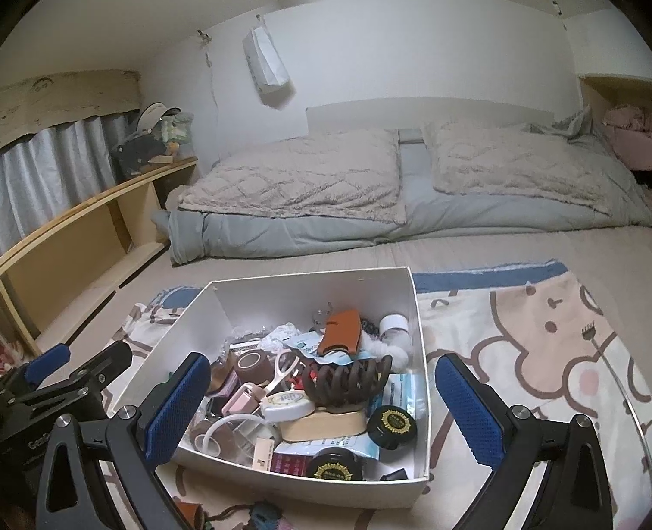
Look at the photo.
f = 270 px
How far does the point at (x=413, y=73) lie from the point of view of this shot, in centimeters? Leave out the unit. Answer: 80.5
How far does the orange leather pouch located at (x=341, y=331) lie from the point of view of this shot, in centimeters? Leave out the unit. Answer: 30.7
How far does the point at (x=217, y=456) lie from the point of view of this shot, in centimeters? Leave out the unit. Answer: 19.3
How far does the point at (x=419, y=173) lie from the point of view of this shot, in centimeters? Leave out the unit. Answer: 78.0
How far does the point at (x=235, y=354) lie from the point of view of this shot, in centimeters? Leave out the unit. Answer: 30.5
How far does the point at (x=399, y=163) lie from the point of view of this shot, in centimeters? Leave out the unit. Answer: 79.6
